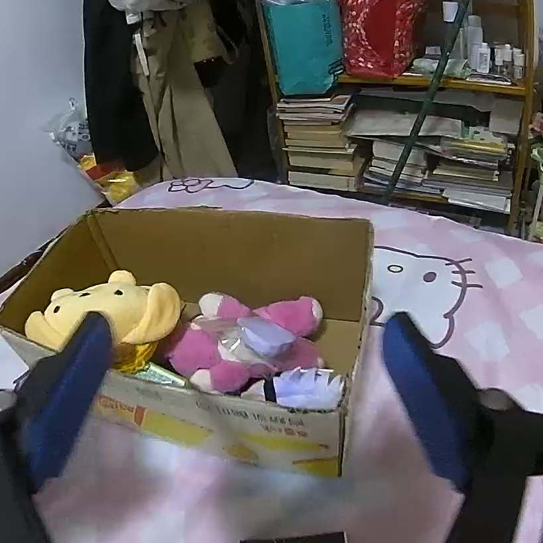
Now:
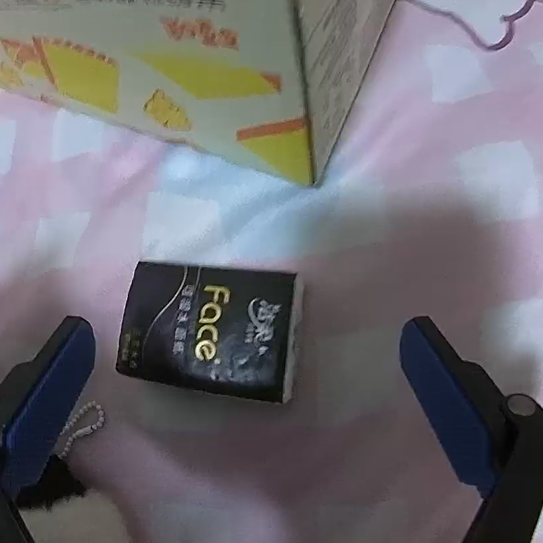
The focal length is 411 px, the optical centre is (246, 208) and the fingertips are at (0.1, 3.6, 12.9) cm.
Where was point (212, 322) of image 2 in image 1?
out of view
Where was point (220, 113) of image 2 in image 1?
[284, 456]
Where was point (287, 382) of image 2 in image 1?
out of view
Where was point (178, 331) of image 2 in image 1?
out of view
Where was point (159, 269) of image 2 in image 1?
out of view
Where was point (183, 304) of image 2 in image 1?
out of view
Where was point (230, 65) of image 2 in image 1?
[298, 441]
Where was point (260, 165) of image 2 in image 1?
[305, 472]
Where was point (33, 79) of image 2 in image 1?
[115, 416]
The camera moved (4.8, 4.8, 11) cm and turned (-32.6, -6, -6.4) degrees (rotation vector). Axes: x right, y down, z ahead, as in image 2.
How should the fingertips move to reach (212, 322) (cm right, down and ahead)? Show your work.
In image 1: out of view, so can't triangulate
Depth: about 13.8 cm
Right of the camera = (x - centre x) * depth / focal length = (212 - 246) * 13.8 / 411 = -1.1 cm
Down from the camera = (y - centre y) * depth / focal length = (322 - 208) * 13.8 / 411 = 3.8 cm
From the fingertips = (right, down, depth) - fingertips = (-1.1, 3.8, 13.8) - (0.1, 3.6, 12.9) = (-1.2, 0.2, 0.9) cm
Between the fingers? maybe
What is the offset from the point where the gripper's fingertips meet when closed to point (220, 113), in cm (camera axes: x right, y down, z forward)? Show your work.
In image 1: (284, 456)
Lens distortion: too large to triangulate
Depth: about 14.6 cm
Right of the camera = (x - centre x) * depth / focal length = (220 - 246) * 14.6 / 411 = -0.9 cm
Down from the camera = (y - centre y) * depth / focal length = (113 - 208) * 14.6 / 411 = -3.4 cm
From the fingertips = (right, down, depth) - fingertips = (-0.9, -3.4, 14.6) - (0.1, 3.6, 12.9) = (-1.0, -7.0, 1.7) cm
Between the fingers? no
